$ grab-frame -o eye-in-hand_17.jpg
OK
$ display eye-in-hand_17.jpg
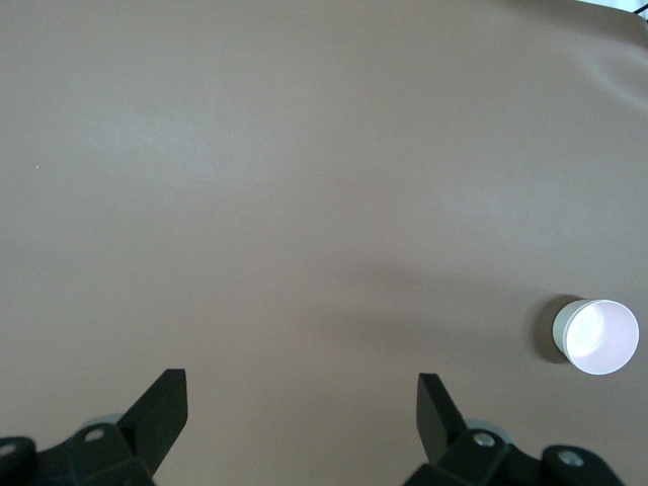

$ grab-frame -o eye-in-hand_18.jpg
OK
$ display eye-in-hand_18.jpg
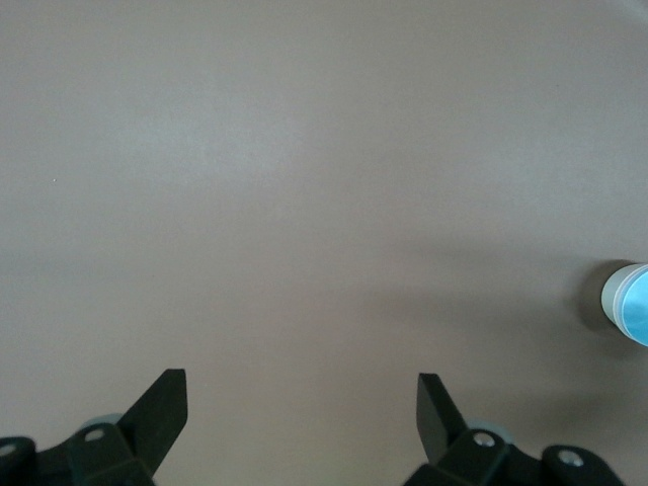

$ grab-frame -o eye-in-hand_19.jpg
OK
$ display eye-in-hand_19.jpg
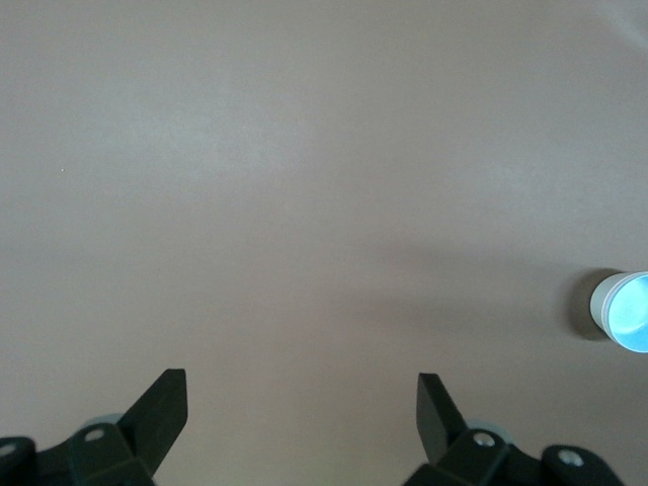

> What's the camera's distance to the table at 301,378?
64.0 centimeters
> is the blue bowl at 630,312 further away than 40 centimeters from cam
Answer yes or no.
yes
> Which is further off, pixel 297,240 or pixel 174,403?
pixel 297,240
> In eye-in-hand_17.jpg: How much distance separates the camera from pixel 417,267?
62.7 centimeters
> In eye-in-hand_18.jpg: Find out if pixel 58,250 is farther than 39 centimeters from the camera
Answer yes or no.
yes
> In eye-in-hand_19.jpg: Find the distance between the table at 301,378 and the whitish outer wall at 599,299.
47.8 centimeters
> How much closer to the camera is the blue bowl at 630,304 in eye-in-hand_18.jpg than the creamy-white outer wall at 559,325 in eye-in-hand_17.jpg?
10.9 centimeters
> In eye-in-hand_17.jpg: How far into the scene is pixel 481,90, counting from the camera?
60.8 centimeters
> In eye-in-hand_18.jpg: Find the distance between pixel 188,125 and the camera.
58.0 centimeters
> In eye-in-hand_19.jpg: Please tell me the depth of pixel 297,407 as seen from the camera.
64.6 centimeters
